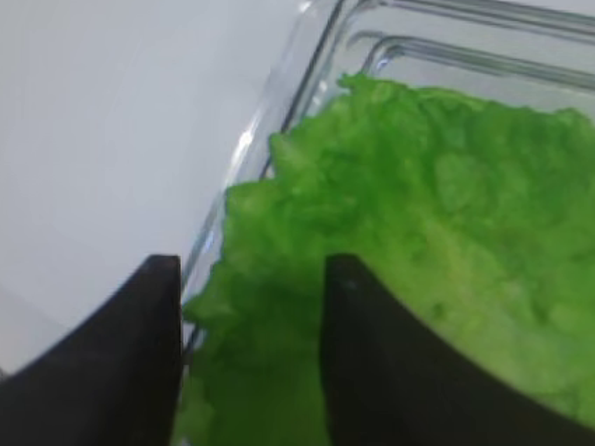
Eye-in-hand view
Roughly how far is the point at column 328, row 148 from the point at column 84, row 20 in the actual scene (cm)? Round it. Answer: 18 centimeters
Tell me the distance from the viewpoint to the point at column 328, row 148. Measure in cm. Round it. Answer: 15 centimeters
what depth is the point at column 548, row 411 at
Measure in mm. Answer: 73 millimeters
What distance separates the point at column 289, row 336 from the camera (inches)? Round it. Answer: 5 inches
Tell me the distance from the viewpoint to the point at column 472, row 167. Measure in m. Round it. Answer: 0.16 meters
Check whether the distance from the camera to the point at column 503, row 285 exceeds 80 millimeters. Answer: yes
